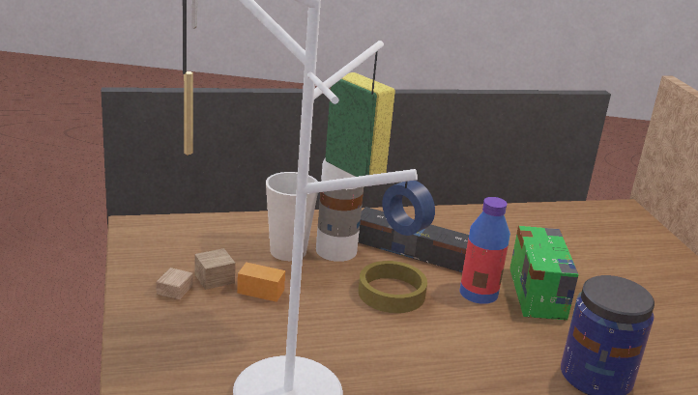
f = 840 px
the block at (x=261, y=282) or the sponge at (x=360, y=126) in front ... the sponge
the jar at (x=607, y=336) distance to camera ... 92.9 cm
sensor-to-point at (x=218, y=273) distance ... 110.3 cm
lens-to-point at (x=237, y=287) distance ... 109.9 cm
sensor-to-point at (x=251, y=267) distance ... 110.6 cm
